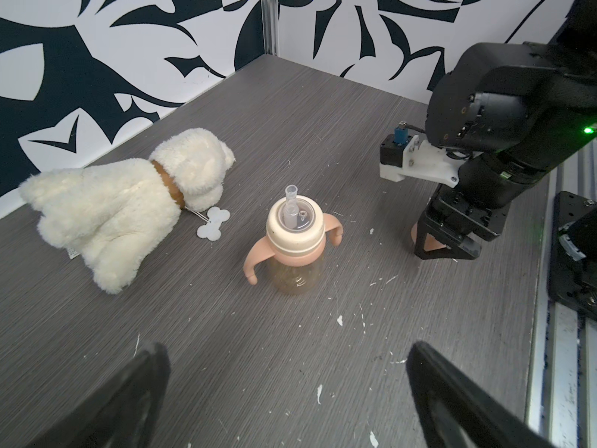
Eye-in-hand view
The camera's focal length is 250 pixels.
<question>distance from camera to the baby bottle (millimeters)?</question>
<answer>234 millimetres</answer>
<question>Which way must you shift to be aligned with the fluffy cream plush dog: left or right?</question>
<answer>left</answer>
<question>distance left right from fingers to the baby bottle (millimeters)?</question>
<answer>right 9 millimetres</answer>
<question>Tell me whether the jaws would still fall short of the fluffy cream plush dog once pushed 300 millimetres along their axis. Yes or no?</question>
<answer>no</answer>
